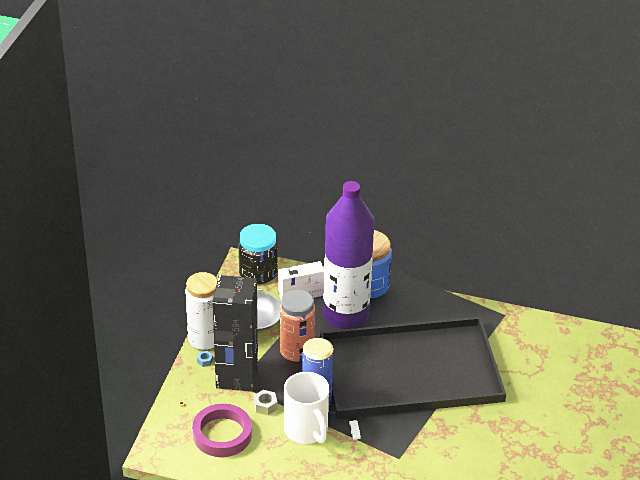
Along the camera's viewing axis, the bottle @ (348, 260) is 2.74 m out.
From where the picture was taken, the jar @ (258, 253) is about 2.88 m away.
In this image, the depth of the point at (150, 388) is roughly 3.89 m.
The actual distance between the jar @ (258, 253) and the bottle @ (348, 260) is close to 0.23 m.
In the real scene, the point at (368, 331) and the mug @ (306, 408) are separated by 0.30 m, point to point.
